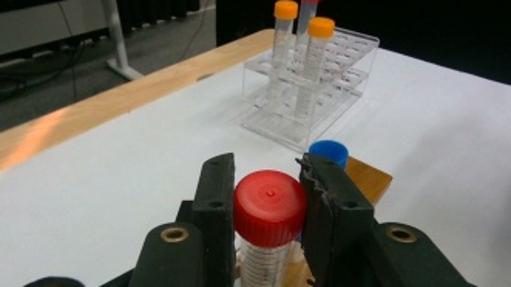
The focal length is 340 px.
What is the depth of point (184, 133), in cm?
35.7
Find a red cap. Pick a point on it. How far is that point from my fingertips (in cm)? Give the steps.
Where the fingertips would meet: at (264, 194), depth ≈ 11.4 cm
Red cap: at (269, 193), depth ≈ 8.9 cm
Forward = object depth - fingertip depth = 8.9 - 11.4 = -2.5 cm
Right of the fingertips ≈ -0.1 cm
Down from the fingertips ≈ -0.2 cm
Straight-line distance = √(forward² + right² + down²) = √((-2.5)² + (-0.1)² + (-0.2)²) = 2.5 cm
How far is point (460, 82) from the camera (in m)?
0.46
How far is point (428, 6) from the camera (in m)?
0.82
